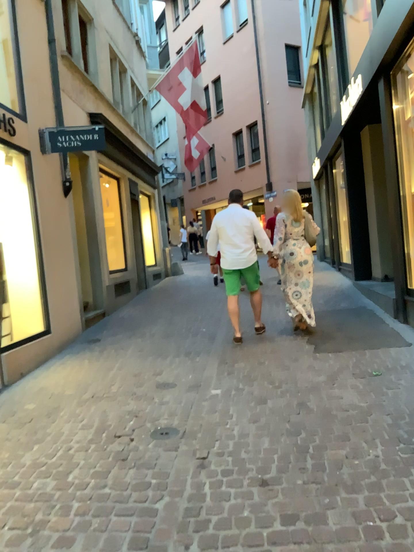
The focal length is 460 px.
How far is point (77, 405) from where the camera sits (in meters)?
3.70

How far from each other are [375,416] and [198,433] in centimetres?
116

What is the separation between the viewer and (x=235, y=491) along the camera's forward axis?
2.36 metres

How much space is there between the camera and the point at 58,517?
2.28 m

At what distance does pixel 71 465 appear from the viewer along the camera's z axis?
276 centimetres

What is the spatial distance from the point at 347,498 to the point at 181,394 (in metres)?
1.83

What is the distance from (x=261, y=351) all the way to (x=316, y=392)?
51.7 inches

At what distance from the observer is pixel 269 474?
97.4 inches

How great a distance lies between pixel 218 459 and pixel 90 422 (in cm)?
111

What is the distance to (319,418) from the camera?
308 cm

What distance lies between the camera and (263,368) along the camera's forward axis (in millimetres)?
4262

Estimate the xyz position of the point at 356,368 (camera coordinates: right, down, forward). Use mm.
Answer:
(1273, 840, 3936)

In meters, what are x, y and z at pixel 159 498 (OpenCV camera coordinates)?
(-0.24, 1.17, 2.38)

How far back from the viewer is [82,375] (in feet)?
14.7

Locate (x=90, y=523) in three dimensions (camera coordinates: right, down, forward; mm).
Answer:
(-552, 1215, 2213)

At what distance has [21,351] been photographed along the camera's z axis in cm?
473
